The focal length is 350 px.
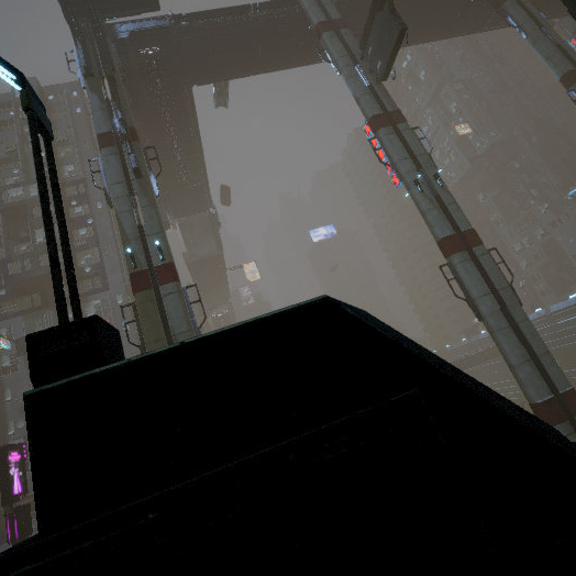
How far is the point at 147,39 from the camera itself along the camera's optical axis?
25230mm

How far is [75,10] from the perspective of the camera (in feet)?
70.2

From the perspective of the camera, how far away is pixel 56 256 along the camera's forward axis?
10.5 feet

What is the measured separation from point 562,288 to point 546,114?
30.3m

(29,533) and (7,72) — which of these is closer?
(7,72)

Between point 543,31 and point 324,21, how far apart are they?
16.7 metres

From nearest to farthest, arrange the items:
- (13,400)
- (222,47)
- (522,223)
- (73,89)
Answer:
(222,47) < (13,400) < (73,89) < (522,223)

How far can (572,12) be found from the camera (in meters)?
10.8

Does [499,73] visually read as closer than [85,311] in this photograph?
No

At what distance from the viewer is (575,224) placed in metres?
54.8

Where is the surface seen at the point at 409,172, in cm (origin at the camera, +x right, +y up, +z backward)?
(703, 678, -2069)

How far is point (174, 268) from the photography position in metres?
17.1

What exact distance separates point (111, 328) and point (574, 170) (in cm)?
7556

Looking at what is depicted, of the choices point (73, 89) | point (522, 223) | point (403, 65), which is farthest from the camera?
point (403, 65)

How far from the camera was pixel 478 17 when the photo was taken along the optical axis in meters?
34.5

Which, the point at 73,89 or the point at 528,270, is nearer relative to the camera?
the point at 73,89

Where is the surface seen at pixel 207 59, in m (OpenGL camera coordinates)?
(-6.63, 18.56, -28.28)

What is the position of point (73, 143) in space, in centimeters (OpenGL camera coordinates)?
(-2644, 1775, -4222)

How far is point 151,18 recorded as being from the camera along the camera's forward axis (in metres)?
24.9

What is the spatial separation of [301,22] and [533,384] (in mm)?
30316

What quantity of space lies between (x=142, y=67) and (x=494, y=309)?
2963cm

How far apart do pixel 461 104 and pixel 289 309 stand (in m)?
77.5

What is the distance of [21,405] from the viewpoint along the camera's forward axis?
31.5 meters
